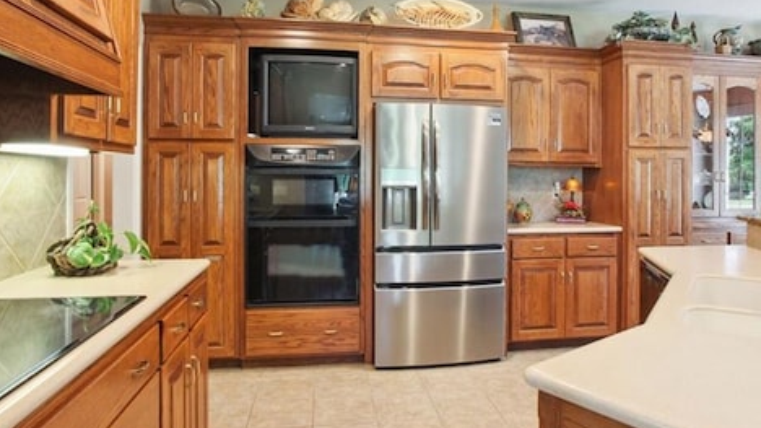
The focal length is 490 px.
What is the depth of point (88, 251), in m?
1.71
